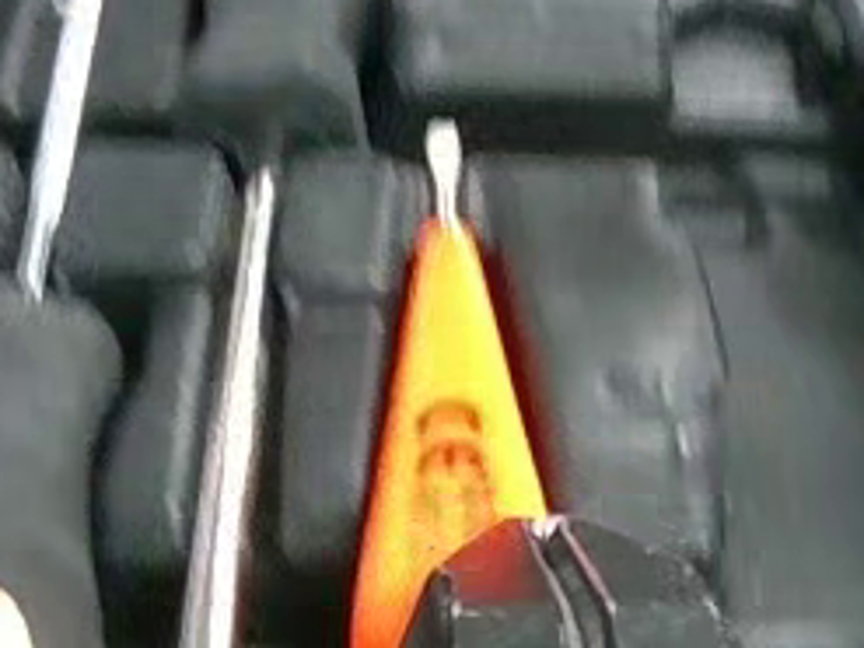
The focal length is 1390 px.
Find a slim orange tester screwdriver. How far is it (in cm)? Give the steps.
Position in the image: (442, 408)
Edge pixels: (383, 422), (528, 446)
Size in pixels = √((528 - 383)² + (446 - 422)²) = 147 px
True size ≈ 1.3 cm
Depth = focal length · true size / size in pixels = 1390 · 1.3 / 147 = 12.3 cm
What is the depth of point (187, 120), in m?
0.144
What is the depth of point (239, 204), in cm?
13.7
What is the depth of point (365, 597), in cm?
10.5
